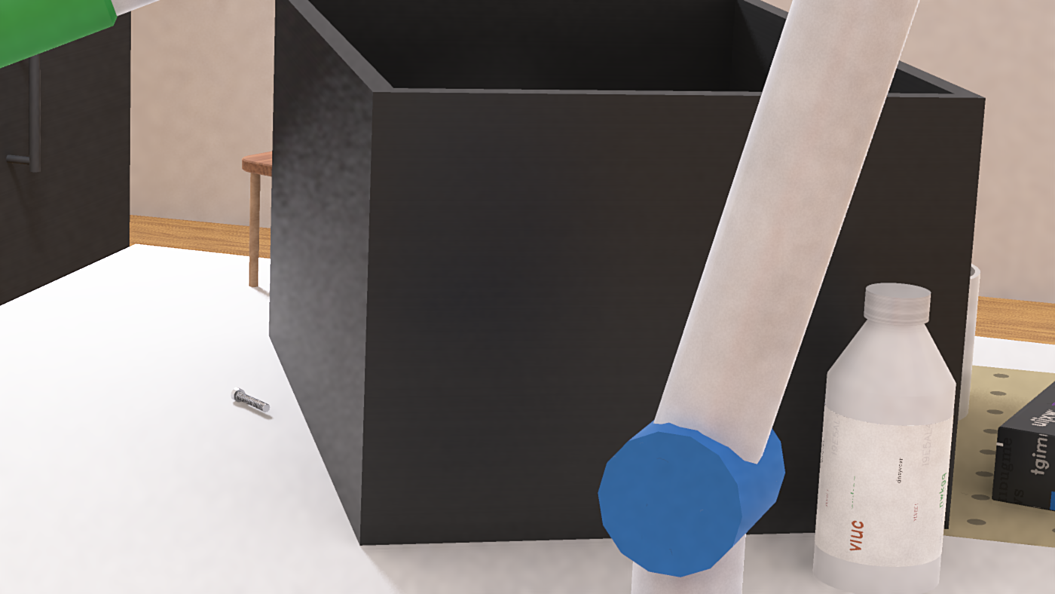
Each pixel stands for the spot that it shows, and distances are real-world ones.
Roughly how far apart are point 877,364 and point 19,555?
1.341 feet

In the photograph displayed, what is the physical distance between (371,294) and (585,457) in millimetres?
135

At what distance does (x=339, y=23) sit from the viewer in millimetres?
1552

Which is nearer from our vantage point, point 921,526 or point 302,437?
point 921,526

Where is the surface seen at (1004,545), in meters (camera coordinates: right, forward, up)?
(0.237, 1.265, -0.123)

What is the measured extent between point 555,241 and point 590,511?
0.450ft

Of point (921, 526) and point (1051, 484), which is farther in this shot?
point (1051, 484)

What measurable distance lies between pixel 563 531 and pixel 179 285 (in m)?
0.56

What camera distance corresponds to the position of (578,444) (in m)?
1.23

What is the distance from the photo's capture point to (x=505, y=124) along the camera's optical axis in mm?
1187

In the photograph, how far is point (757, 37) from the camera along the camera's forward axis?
1.55 metres

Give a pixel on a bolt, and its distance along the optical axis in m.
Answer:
(249, 399), 1.441 m

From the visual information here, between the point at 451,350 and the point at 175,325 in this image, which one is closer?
the point at 451,350

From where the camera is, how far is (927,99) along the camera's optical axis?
1227 millimetres

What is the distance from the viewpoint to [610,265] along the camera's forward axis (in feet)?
3.98

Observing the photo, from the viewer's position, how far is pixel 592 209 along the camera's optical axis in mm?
1206

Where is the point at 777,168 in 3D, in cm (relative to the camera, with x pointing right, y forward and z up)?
(9.2, 93.3, 4.7)

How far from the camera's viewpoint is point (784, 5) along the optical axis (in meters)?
4.61
